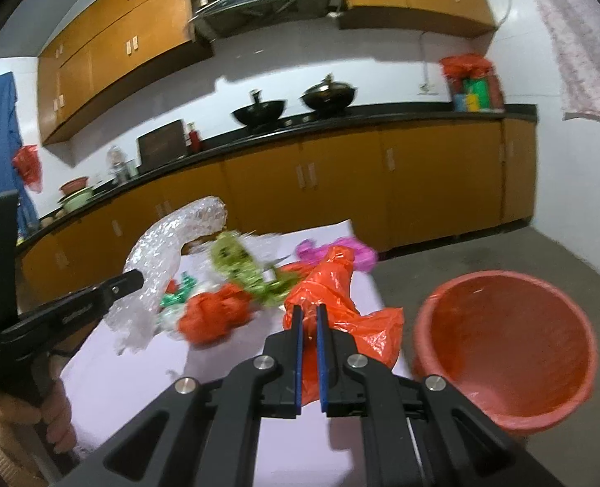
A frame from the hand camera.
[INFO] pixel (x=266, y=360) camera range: 8 cm
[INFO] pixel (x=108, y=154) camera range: 131 cm
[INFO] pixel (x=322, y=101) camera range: 116 cm
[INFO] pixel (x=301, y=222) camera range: 121 cm
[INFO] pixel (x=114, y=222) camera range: 121 cm
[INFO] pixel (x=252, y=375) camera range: 7 cm
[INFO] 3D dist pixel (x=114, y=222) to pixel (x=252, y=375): 158 cm
